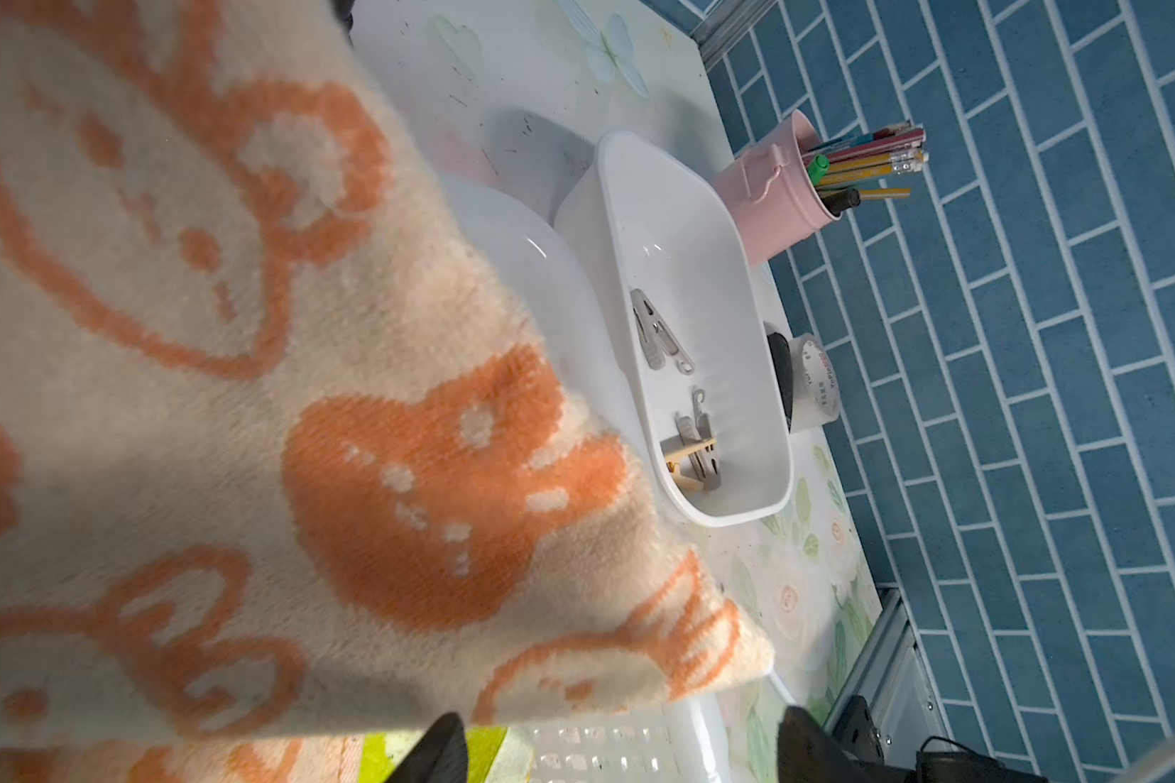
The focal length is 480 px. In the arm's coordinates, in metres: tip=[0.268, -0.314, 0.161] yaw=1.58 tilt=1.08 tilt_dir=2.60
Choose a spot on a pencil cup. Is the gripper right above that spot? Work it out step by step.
Pencil cup: pixel (768, 195)
Where the gripper would land: (372, 684)
Error right in the picture ≈ 0.226 m
Error up in the picture ≈ 0.345 m
Picture right, in the arm's axes = (cos(yaw), sin(yaw)) = (cos(1.58), sin(1.58)) = (-0.009, 1.000)
Picture up, in the arm's axes = (-sin(yaw), cos(yaw)) = (-1.000, -0.009)
Move = error right × picture right + error up × picture up = 0.226 × (-0.009, 1.000) + 0.345 × (-1.000, -0.009) = (-0.347, 0.223) m
Target = tip + move = (0.268, -0.314) + (-0.347, 0.223) = (-0.079, -0.091) m
Length of the move = √((-0.347)² + 0.223²) = 0.412 m
Lined up (within 0.02 m)? 0.412 ≥ 0.02, so no
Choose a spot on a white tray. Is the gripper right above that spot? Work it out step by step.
White tray: pixel (737, 298)
Where the gripper would land: (372, 684)
Error right in the picture ≈ 0.207 m
Error up in the picture ≈ 0.251 m
Picture right, in the arm's axes = (cos(yaw), sin(yaw)) = (cos(1.58), sin(1.58)) = (-0.009, 1.000)
Picture up, in the arm's axes = (-sin(yaw), cos(yaw)) = (-1.000, -0.009)
Move = error right × picture right + error up × picture up = 0.207 × (-0.009, 1.000) + 0.251 × (-1.000, -0.009) = (-0.253, 0.205) m
Target = tip + move = (0.268, -0.314) + (-0.253, 0.205) = (0.015, -0.109) m
Length of the move = √((-0.253)² + 0.205²) = 0.326 m
Lined up (within 0.02 m)? 0.326 ≥ 0.02, so no
